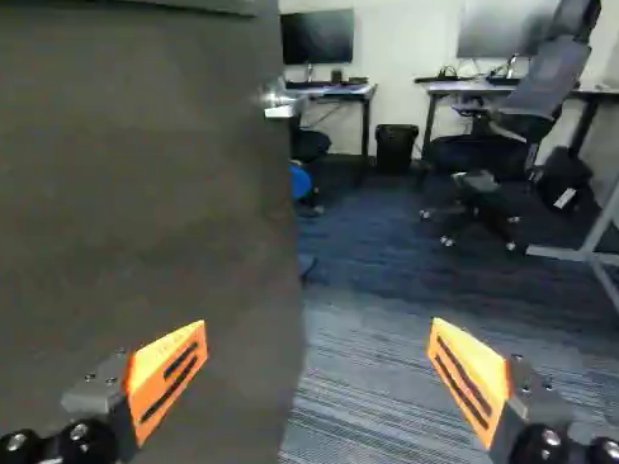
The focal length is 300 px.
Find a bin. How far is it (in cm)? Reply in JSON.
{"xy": [395, 145], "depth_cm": 272.2}
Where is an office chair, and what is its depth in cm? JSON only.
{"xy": [527, 83], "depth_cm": 164.6}
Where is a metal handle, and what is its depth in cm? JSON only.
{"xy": [282, 102], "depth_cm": 65.2}
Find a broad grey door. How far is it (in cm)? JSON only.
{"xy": [95, 183], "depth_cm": 27.3}
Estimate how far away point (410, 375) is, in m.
1.196
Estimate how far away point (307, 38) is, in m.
2.526
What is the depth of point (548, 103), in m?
1.471
